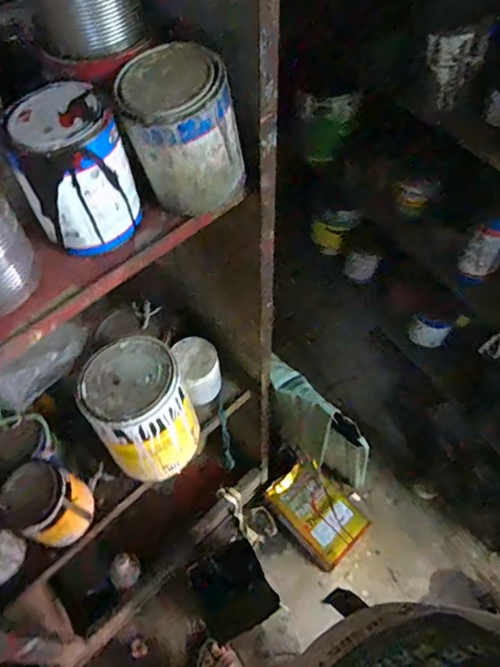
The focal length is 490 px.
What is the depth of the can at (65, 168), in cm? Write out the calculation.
Endpoints: (42, 87), (105, 254)
Real span: about 17.6 cm
Apparent span = sqrt((105 - 42)^2 + (254 - 87)^2) = 178 px
Distance from the camera = focal length * real span / apparent span = 490 * 17.6 / 178 = 48.4 cm
